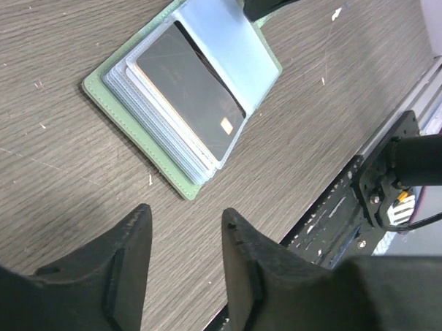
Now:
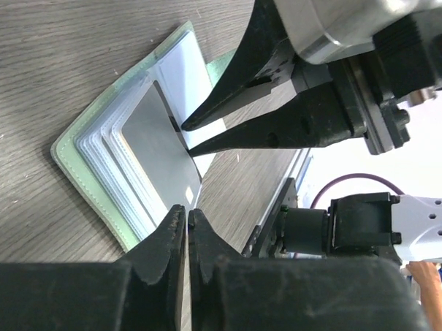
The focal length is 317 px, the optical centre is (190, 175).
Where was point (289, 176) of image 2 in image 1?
[407, 109]
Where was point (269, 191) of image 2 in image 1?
[375, 121]
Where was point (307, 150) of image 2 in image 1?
[441, 82]
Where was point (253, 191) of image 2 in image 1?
[349, 117]
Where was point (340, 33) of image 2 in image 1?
out of view
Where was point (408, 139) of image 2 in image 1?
out of view
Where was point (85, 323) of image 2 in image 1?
on the gripper
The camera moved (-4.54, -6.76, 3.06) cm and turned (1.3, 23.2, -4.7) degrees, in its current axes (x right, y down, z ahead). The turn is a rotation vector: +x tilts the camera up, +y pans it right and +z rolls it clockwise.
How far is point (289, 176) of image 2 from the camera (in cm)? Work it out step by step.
In image 1: (407, 109)
Lens distortion: small
With the camera's turn undone = (407, 109) rotated by (-1.3, -23.2, 4.7) degrees = (256, 137)
Disparity in y = 137 - 176 = -39 px
Pixels from centre = 137 - 175 = -38 px
Depth = (focal length · move down - pixels from centre · move ahead) / disparity = (317 · (-6.76) - (-38) · 3.06) / (-39) = (-2142.92 - (-116.28)) / (-39) = -2026.64 / (-39) = 52.0 cm
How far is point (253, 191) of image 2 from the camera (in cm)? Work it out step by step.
In image 1: (349, 117)
Lens distortion: small
With the camera's turn undone = (349, 117) rotated by (-1.3, -23.2, 4.7) degrees = (212, 137)
Disparity in y = 137 - 191 = -54 px
Pixels from centre = 137 - 175 = -38 px
Depth = (focal length · move down - pixels from centre · move ahead) / disparity = (317 · (-6.76) - (-38) · 3.06) / (-54) = (-2142.92 - (-116.28)) / (-54) = -2026.64 / (-54) = 37.5 cm
